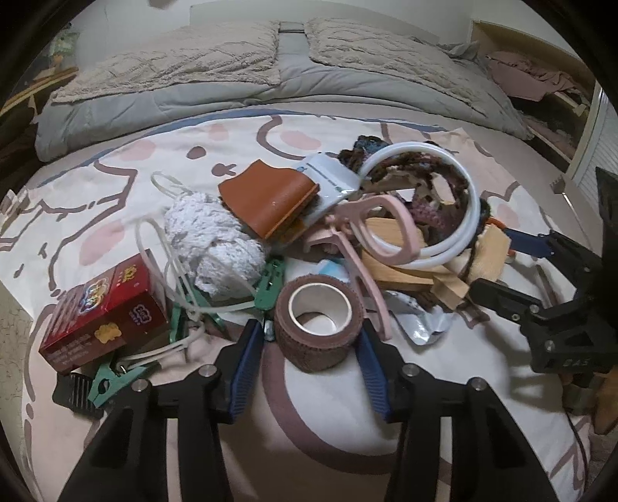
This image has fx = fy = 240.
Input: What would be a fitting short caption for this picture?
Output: Robot gripper reaching for clutter on a bed
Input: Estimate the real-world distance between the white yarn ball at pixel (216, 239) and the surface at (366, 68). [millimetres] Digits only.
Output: 704
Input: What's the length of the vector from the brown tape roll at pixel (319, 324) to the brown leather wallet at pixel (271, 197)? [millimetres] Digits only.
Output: 78
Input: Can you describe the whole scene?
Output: A pile of small household items, including a red box, a white ball of yarn, a brown leather item, a brown roll and pink-handled scissors, sits on a patterned cloth on a bed. Black gripper jaws reach in from the bottom, and another black gripper or clamp is at the right. Pillows and grey bedding are in the background.
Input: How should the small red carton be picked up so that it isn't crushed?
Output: Gently, by its opposite sides
